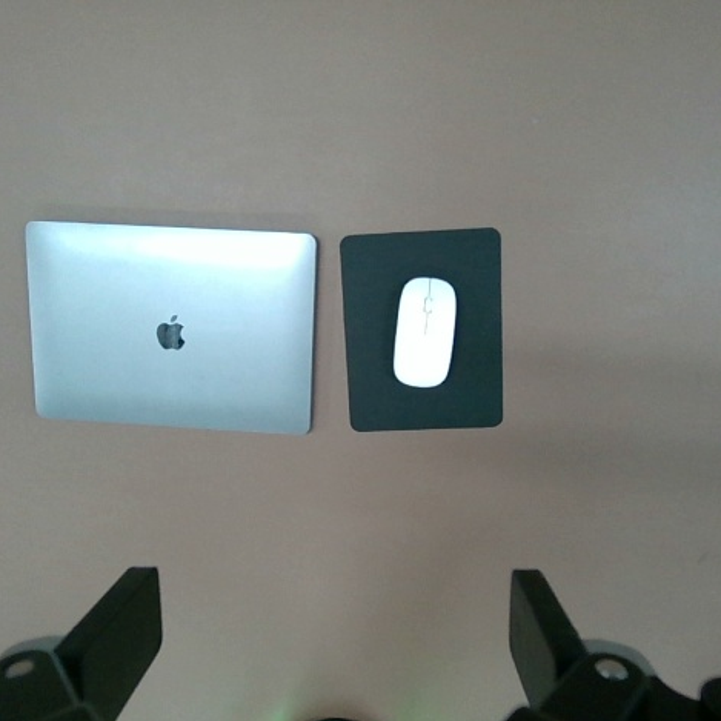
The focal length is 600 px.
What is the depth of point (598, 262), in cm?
60.7
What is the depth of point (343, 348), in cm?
63.5
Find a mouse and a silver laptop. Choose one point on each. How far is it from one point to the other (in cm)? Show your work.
Mouse: pixel (426, 306), depth ≈ 60.5 cm
Silver laptop: pixel (168, 326), depth ≈ 62.9 cm
Offset across the image ≈ 27.1 cm
Depth offset = 62.9 - 60.5 = 2.4 cm
Straight-line distance = √(offset across the image² + depth offset²) = √(27.1² + 2.4²) = 27.2 cm
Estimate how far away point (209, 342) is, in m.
0.63
